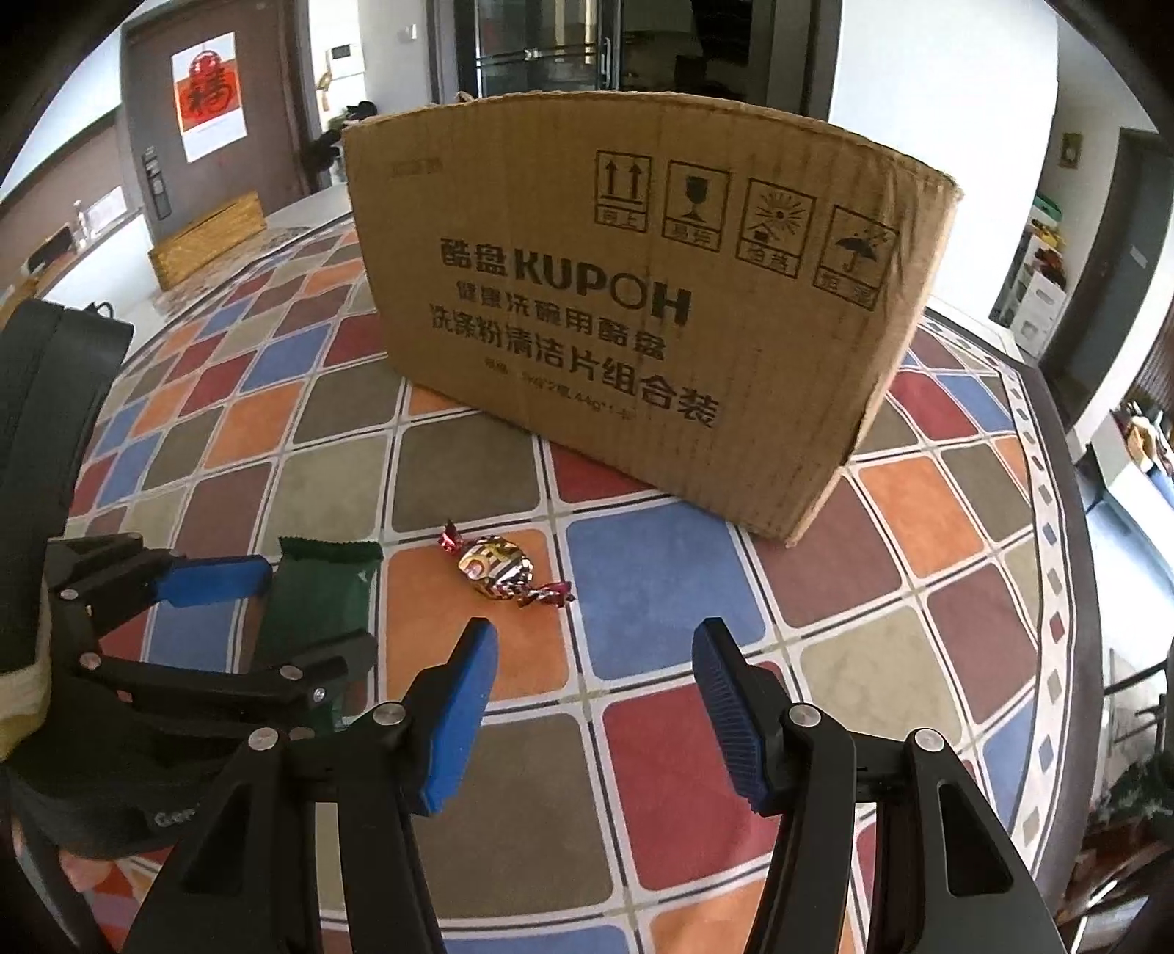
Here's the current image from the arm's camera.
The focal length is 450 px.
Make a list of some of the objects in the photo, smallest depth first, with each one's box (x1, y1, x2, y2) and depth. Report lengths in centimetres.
1. cardboard box: [345, 92, 960, 542], 11.4 cm
2. wrapped candy: [439, 522, 575, 607], 15.2 cm

